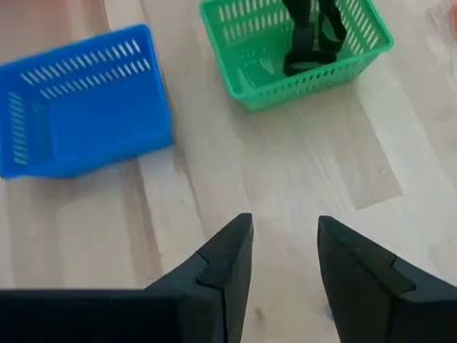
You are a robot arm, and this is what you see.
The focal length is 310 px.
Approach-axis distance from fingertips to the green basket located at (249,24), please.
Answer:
10.5 in
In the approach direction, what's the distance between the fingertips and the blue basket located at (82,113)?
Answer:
9.1 in
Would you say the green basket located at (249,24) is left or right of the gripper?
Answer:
left
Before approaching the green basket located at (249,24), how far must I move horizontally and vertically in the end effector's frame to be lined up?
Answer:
left by 0.8 in, up by 3.5 in
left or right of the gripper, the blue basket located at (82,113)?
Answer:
left
